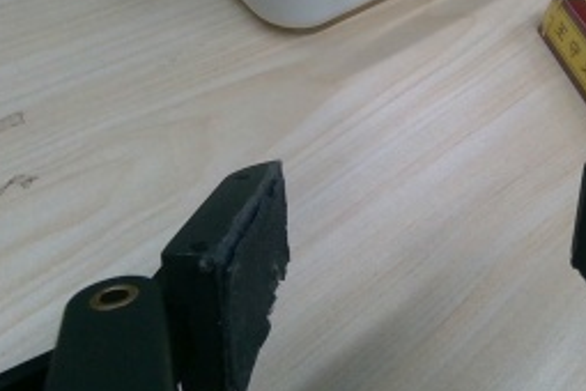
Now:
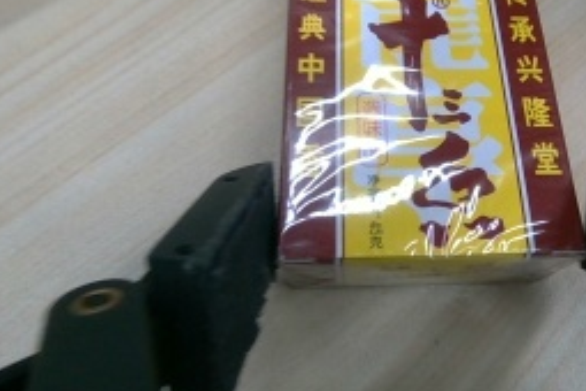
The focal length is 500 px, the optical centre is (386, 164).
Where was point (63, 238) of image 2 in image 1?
[461, 180]
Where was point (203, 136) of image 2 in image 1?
[524, 131]
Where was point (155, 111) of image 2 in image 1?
[491, 115]
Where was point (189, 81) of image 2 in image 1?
[506, 100]
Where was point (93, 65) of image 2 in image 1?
[446, 85]
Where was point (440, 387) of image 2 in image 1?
out of view
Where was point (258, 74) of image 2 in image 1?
[544, 100]
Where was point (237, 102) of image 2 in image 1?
[538, 114]
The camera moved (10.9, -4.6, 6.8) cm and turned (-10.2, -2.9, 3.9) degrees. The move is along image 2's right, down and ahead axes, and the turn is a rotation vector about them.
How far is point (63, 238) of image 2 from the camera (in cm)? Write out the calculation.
Same point in image 1: (461, 180)
Lens distortion: small
With the camera's turn undone = (461, 180) rotated by (10.2, 2.9, -3.9) degrees = (486, 84)
Parallax in x = 486 - 63 = 423 px
Pixels from centre = 486 - 386 = 100 px
Depth = (focal length · move right - pixels from centre · move ahead) / parallax = (500 · 10.9 - 100 · 6.8) / 423 = (5450 - 680) / 423 = 4770 / 423 = 11.3 cm
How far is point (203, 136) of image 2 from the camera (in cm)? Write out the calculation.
Same point in image 1: (524, 131)
Lens distortion: small
With the camera's turn undone = (524, 131) rotated by (10.2, 2.9, -3.9) degrees = (551, 28)
Parallax in x = 551 - 203 = 348 px
Pixels from centre = 551 - 386 = 165 px
Depth = (focal length · move right - pixels from centre · move ahead) / parallax = (500 · 10.9 - 165 · 6.8) / 348 = (5450 - 1122) / 348 = 4328 / 348 = 12.4 cm
